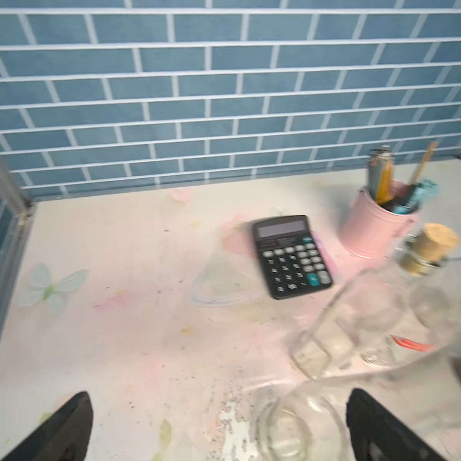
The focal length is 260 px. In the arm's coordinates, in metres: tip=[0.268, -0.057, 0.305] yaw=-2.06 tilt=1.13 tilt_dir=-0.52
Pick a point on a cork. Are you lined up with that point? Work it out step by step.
Cork: pixel (438, 239)
Where the gripper would land if it went straight down: (205, 443)
Error right in the picture ≈ 0.158 m
Error up in the picture ≈ 0.098 m
Picture right, in the arm's axes = (cos(yaw), sin(yaw)) = (cos(-2.06), sin(-2.06)) = (-0.470, -0.883)
Picture up, in the arm's axes = (-sin(yaw), cos(yaw)) = (0.883, -0.470)
Move = error right × picture right + error up × picture up = 0.158 × (-0.470, -0.883) + 0.098 × (0.883, -0.470) = (0.012, -0.186) m
Goal = tip + move = (0.268, -0.057) + (0.012, -0.186) = (0.280, -0.243) m
Length of the move = √(0.012² + (-0.186)²) = 0.186 m
Lined up (within 0.02 m)? 0.186 ≥ 0.02, so no
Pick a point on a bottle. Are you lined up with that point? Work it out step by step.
Bottle: pixel (369, 304)
Where the gripper would land if it went straight down: (205, 443)
Error right in the picture ≈ 0.145 m
Error up in the picture ≈ 0.087 m
Picture right, in the arm's axes = (cos(yaw), sin(yaw)) = (cos(-2.06), sin(-2.06)) = (-0.470, -0.883)
Picture up, in the arm's axes = (-sin(yaw), cos(yaw)) = (0.883, -0.470)
Move = error right × picture right + error up × picture up = 0.145 × (-0.470, -0.883) + 0.087 × (0.883, -0.470) = (0.009, -0.169) m
Goal = tip + move = (0.268, -0.057) + (0.009, -0.169) = (0.277, -0.226) m
Length of the move = √(0.009² + (-0.169)²) = 0.169 m
Lined up (within 0.02 m)? 0.169 ≥ 0.02, so no
